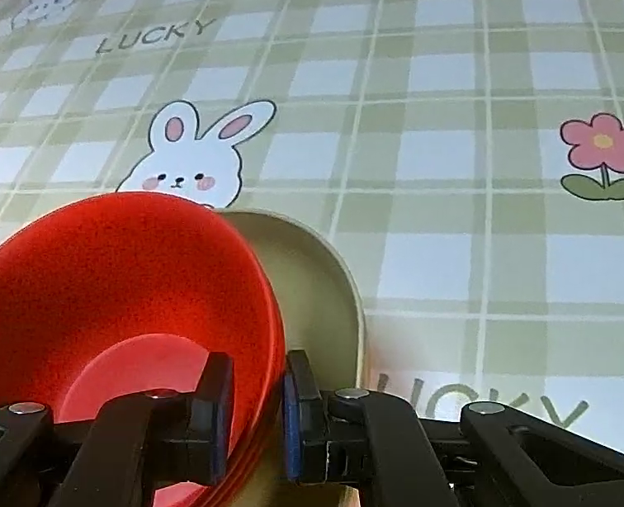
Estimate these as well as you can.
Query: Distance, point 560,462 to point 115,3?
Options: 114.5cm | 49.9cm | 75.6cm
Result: 49.9cm
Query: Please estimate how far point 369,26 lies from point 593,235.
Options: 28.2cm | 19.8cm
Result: 19.8cm
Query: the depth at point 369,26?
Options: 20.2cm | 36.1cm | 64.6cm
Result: 36.1cm
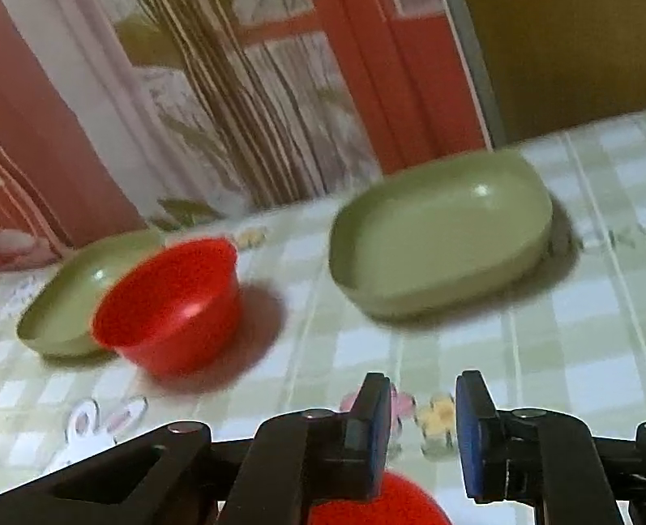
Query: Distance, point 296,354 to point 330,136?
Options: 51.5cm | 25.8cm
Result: 25.8cm
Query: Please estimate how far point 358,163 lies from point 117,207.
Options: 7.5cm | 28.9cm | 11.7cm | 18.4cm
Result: 28.9cm
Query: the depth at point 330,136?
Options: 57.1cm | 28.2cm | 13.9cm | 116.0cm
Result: 57.1cm
